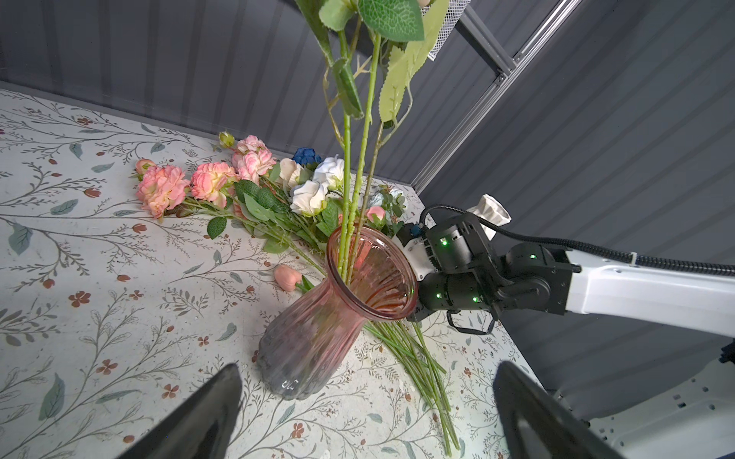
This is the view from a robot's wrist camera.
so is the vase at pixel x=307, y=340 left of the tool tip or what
Yes.
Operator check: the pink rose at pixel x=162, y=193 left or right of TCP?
Looks like left.
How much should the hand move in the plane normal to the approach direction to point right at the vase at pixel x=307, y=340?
It's 5.9 cm left and 12.3 cm down.
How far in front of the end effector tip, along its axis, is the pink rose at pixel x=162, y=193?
27.2 cm ahead.
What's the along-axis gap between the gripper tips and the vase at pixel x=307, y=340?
About 12.6 cm.
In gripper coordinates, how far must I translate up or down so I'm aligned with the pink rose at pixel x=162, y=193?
The gripper should go 2.6 cm down.
